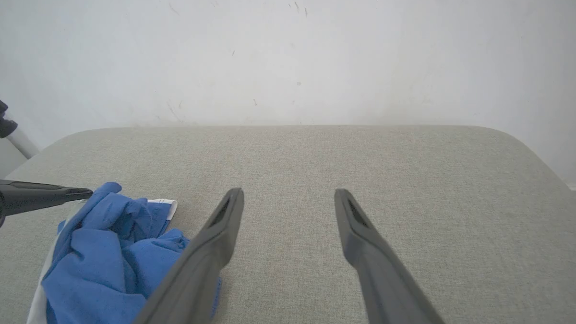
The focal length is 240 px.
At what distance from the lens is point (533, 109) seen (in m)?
0.547

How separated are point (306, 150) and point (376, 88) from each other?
0.285 metres

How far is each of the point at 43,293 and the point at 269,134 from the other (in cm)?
38.7

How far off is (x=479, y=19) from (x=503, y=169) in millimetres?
314

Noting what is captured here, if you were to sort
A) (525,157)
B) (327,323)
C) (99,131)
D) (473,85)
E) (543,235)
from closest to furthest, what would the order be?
(327,323) → (543,235) → (525,157) → (473,85) → (99,131)

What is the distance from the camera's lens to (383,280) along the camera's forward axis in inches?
2.46

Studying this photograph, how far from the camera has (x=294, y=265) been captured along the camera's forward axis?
0.261 metres

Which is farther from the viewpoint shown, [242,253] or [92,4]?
[92,4]

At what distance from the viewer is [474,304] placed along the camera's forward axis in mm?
215

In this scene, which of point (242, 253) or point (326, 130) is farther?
point (326, 130)

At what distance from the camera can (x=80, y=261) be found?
199mm

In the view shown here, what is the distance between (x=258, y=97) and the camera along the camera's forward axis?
2.107 ft

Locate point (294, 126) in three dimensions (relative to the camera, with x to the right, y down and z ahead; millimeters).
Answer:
(14, -76, 515)

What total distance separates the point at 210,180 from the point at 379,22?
46.1 cm

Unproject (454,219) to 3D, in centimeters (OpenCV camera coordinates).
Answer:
(20.9, 7.2, 29.0)

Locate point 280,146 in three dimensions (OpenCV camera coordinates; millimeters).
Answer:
(-14, -29, 443)

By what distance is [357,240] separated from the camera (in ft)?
0.254

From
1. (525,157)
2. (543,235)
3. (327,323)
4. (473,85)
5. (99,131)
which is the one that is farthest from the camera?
(99,131)

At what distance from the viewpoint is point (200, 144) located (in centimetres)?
47.5

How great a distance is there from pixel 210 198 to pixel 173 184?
0.256ft

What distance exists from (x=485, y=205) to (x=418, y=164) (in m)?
0.103

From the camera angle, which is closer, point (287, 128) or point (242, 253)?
point (242, 253)

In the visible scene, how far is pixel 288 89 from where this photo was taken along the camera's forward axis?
614 mm
